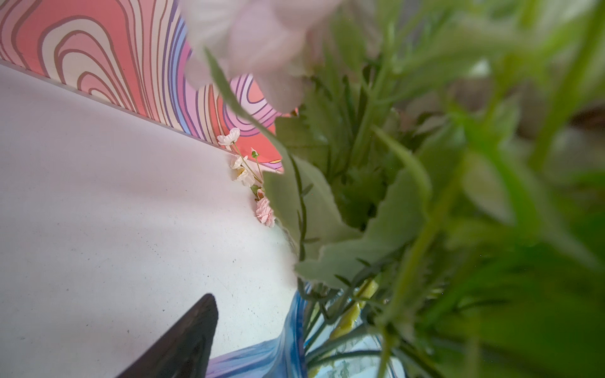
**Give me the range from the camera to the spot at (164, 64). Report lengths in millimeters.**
415 mm

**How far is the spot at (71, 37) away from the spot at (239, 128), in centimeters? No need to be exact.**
32 cm

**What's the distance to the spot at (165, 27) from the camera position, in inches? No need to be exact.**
15 in

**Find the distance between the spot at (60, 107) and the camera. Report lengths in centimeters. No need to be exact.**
32 cm

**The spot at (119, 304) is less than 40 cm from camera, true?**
yes

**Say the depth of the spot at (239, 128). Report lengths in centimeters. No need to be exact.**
59 cm

